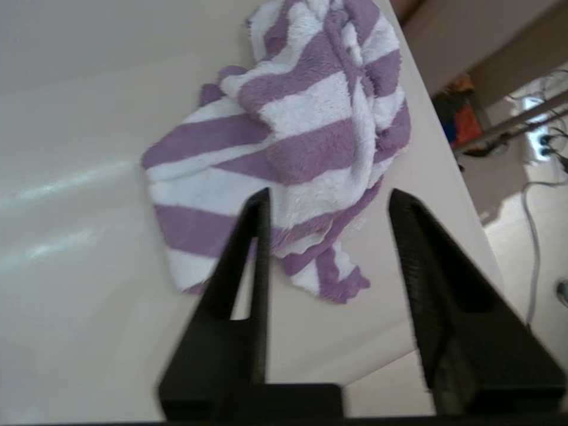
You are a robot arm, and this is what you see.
For this photo, is the towel at (292, 136) or pixel (561, 270) closer to the camera?
A: pixel (561, 270) B: the towel at (292, 136)
Answer:
B
What's the depth to pixel (28, 33)?
A: 247 millimetres B: 365 millimetres C: 540 millimetres
Answer:
A
How far does pixel (100, 190) lie from the point of view of this shot?
A: 244 millimetres B: 459 millimetres
Answer:
A
How far back from the lens is pixel (317, 123)?
A: 208 millimetres B: 146 millimetres C: 295 millimetres D: 420 millimetres
Answer:
A
Of the two, pixel (247, 39) and pixel (36, 326), which is closest to the camera?
A: pixel (247, 39) B: pixel (36, 326)
Answer:
B
What is the depth value of pixel (79, 281)?
A: 237 millimetres B: 422 millimetres
Answer:
A
